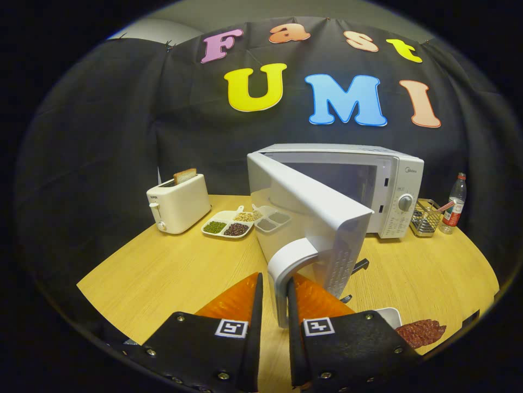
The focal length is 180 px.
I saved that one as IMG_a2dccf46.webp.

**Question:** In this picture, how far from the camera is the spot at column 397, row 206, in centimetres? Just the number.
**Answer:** 33

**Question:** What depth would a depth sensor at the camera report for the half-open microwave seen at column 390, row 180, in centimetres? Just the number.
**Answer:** 33

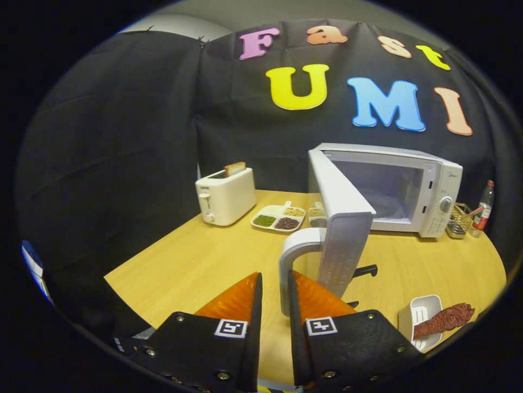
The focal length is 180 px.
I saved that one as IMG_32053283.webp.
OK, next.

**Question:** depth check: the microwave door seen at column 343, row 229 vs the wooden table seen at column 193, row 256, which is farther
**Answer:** wooden table

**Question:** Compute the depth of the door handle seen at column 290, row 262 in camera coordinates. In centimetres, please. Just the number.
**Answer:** 13

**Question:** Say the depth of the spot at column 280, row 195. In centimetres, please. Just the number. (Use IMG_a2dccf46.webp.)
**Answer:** 19

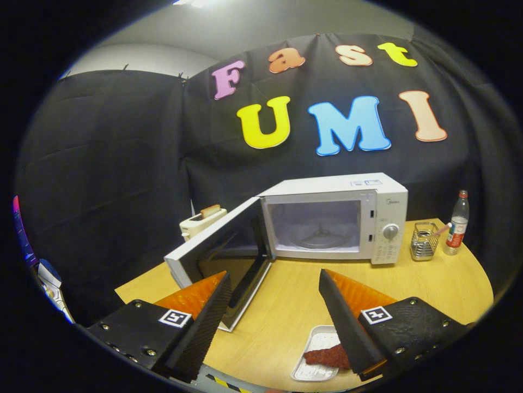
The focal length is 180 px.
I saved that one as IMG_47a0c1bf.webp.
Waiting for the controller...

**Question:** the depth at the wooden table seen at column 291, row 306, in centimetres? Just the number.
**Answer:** 33

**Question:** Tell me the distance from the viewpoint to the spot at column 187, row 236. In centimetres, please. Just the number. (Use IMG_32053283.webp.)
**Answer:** 50

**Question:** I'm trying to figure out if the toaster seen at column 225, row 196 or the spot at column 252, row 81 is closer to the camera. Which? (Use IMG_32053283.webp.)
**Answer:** toaster seen at column 225, row 196

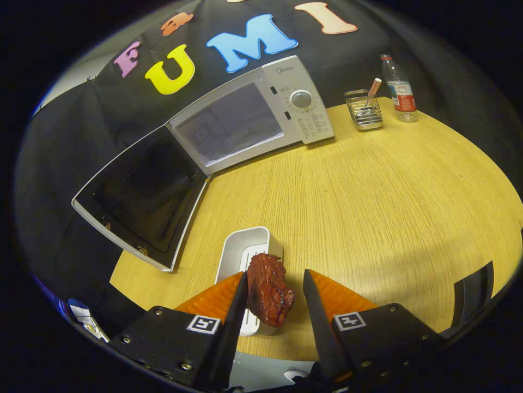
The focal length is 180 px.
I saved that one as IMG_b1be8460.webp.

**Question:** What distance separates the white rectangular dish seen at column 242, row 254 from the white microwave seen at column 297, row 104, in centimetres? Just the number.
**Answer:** 33

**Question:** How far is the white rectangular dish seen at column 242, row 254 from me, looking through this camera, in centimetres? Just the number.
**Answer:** 25

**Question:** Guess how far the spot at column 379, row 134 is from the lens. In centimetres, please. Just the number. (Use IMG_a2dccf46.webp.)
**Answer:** 60

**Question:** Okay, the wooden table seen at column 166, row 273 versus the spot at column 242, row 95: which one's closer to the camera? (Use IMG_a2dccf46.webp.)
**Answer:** wooden table seen at column 166, row 273

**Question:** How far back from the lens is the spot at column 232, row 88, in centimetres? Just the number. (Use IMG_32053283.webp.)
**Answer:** 79

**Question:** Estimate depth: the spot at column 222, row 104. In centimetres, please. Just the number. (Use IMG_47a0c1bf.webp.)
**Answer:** 96

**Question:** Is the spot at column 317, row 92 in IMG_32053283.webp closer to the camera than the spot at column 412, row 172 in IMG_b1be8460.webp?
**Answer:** no

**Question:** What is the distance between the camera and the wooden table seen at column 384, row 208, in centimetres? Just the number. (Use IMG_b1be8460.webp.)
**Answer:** 20

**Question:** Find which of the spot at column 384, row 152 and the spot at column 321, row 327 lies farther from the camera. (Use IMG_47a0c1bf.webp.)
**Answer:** spot at column 384, row 152

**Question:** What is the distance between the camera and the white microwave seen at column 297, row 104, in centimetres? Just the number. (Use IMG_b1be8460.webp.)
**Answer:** 31

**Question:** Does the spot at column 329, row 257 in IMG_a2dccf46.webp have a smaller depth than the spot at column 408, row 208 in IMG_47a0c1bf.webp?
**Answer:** yes

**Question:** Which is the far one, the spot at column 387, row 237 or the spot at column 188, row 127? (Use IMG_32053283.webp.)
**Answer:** spot at column 188, row 127

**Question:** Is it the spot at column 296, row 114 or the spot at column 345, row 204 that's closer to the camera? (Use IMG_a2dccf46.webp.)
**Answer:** spot at column 345, row 204

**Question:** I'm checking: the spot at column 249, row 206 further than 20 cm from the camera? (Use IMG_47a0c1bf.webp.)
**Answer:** yes

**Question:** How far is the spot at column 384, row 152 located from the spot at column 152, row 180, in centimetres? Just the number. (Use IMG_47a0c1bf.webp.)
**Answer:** 120

